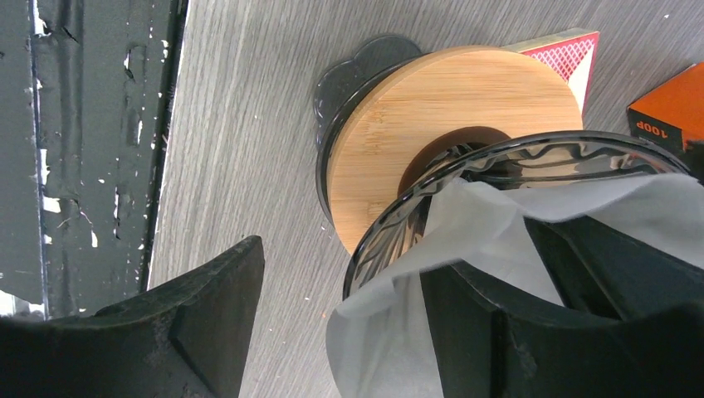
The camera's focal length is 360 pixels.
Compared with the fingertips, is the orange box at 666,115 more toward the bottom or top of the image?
top
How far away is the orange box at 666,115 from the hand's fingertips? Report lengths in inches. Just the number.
10.2
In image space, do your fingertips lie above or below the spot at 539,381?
above
